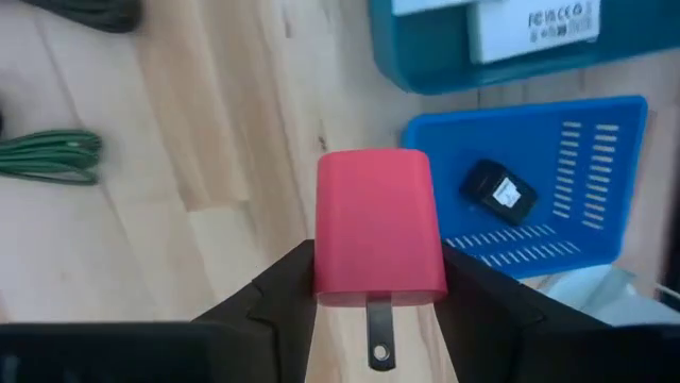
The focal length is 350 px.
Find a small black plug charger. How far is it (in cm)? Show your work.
Pixel: (494, 187)
Edges: (470, 172), (530, 209)
Span in pixels = √((530 - 470)² + (209 - 172)²) = 70 px
Actual span ≈ 5.0 cm
Distance from the camera = focal length · actual span / span in pixels = 350 · 5.0 / 70 = 25.0 cm
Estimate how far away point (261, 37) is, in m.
0.218
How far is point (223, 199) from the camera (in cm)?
24.2
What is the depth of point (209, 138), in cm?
22.9
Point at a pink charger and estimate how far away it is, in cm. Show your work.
Pixel: (378, 259)
Edges: (315, 259), (442, 259)
Span in pixels = 442 - 315 = 127 px
Actual span ≈ 3.2 cm
Distance from the camera = focal length · actual span / span in pixels = 350 · 3.2 / 127 = 8.8 cm
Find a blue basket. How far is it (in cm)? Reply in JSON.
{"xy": [565, 144], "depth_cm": 26.2}
